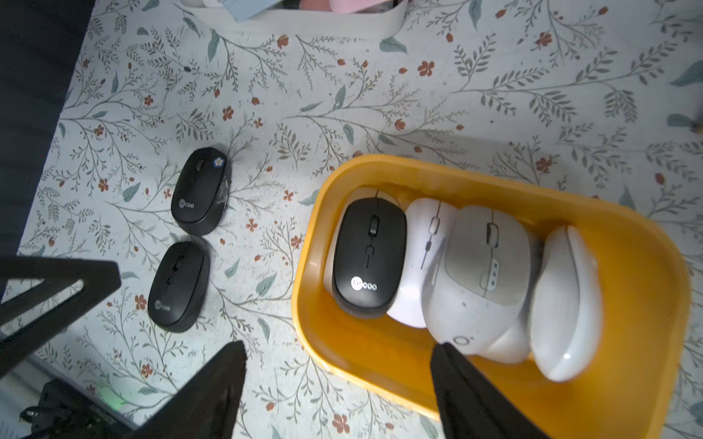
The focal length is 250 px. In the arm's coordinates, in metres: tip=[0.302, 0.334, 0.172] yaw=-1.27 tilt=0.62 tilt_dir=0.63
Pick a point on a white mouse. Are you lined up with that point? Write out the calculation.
White mouse: at (430, 215)
Where the gripper would land if it went straight down: (371, 299)
Error right in the picture ≈ 0.051 m
Error up in the picture ≈ 0.067 m
Picture right, in the arm's axes = (cos(yaw), sin(yaw)) = (cos(-1.27), sin(-1.27)) = (0.296, -0.955)
Picture up, in the arm's axes = (-sin(yaw), cos(yaw)) = (0.955, 0.296)
Move = error right * picture right + error up * picture up = 0.051 * (0.296, -0.955) + 0.067 * (0.955, 0.296) = (0.079, -0.029) m
Goal = tip + move = (0.302, 0.334) + (0.079, -0.029) = (0.381, 0.305) m
Length of the move = sqrt(0.079^2 + (-0.029)^2) = 0.084 m
Lined up (within 0.02 m)? 0.084 >= 0.02, so no
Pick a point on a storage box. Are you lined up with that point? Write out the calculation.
Storage box: at (613, 401)
Where the gripper would land if it went straight down: (371, 299)
Error right in the picture ≈ 0.163 m
Error up in the picture ≈ -0.056 m
Picture right, in the arm's axes = (cos(yaw), sin(yaw)) = (cos(-1.27), sin(-1.27)) = (0.296, -0.955)
Picture up, in the arm's axes = (-sin(yaw), cos(yaw)) = (0.955, 0.296)
Move = error right * picture right + error up * picture up = 0.163 * (0.296, -0.955) + (-0.056) * (0.955, 0.296) = (-0.005, -0.172) m
Goal = tip + move = (0.302, 0.334) + (-0.005, -0.172) = (0.297, 0.162) m
Length of the move = sqrt((-0.005)^2 + (-0.172)^2) = 0.172 m
Lined up (within 0.02 m)? 0.172 >= 0.02, so no
